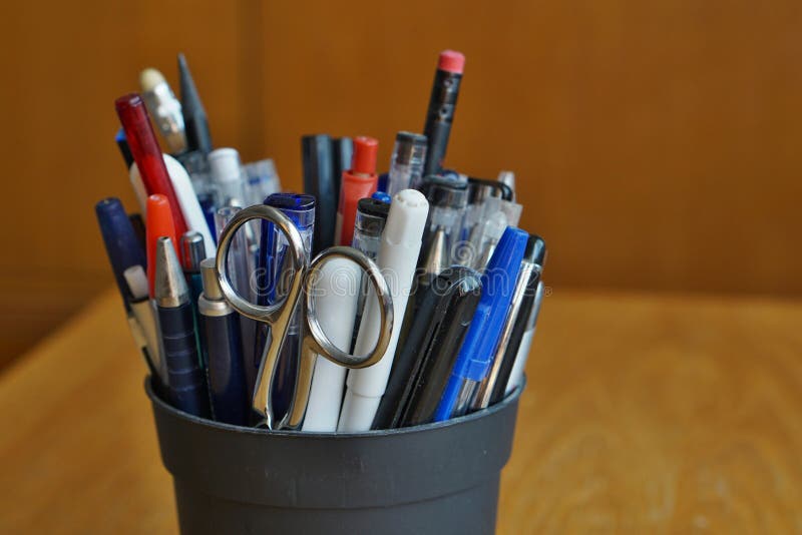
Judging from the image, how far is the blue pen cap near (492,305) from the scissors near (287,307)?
67 millimetres
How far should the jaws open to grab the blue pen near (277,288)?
14 millimetres
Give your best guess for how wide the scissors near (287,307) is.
43 millimetres
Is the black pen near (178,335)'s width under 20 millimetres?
Yes
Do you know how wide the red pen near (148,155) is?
9 millimetres
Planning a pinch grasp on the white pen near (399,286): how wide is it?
12 millimetres
